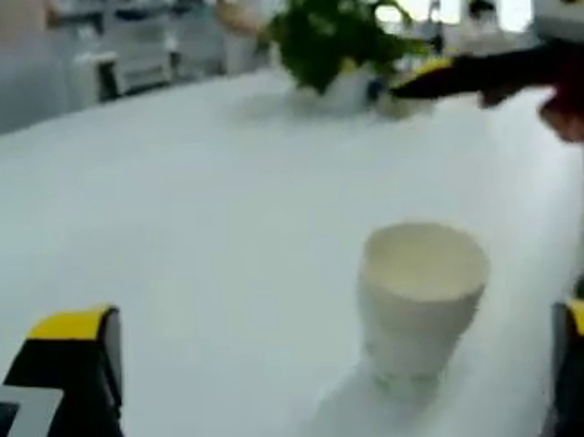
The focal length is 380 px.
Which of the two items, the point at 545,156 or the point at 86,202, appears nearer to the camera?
the point at 86,202

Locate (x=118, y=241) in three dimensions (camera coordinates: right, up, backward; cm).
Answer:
(-20.5, -3.4, -41.9)

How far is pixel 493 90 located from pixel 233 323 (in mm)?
278

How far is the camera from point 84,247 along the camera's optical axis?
1.328 ft

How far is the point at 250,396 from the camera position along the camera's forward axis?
0.251 meters

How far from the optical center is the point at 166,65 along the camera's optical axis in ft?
9.244

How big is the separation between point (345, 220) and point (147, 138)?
501 mm

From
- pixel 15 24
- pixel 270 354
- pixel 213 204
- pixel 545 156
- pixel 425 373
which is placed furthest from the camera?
pixel 15 24

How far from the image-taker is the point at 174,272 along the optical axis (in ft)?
1.232

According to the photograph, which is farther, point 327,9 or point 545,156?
point 327,9

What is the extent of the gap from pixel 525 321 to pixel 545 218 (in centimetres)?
20.7

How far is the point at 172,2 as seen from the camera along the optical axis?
188.84 inches

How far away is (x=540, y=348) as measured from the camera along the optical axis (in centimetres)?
25.3

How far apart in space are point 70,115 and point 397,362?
1097mm

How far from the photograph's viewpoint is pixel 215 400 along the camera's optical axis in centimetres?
24.7

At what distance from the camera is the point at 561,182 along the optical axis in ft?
1.646

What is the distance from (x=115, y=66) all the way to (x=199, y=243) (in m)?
2.744

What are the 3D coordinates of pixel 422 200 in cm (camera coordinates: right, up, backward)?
(17.4, 2.1, -48.9)

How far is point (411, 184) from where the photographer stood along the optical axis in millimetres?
530

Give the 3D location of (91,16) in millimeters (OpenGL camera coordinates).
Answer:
(-2777, 2530, -4063)

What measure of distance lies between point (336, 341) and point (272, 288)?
87 millimetres

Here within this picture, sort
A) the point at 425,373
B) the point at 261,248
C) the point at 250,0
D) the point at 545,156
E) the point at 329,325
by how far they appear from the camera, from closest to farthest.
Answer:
the point at 425,373 → the point at 329,325 → the point at 261,248 → the point at 545,156 → the point at 250,0
